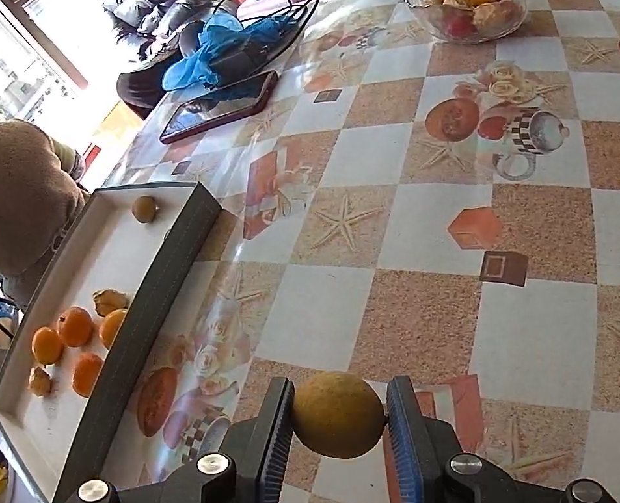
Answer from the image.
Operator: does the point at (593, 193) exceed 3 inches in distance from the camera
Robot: yes
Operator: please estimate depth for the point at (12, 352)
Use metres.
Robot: 0.348 metres
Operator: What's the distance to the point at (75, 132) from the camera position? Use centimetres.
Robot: 185.5 centimetres
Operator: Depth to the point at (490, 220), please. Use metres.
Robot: 0.217 metres
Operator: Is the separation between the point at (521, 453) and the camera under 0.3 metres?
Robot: yes
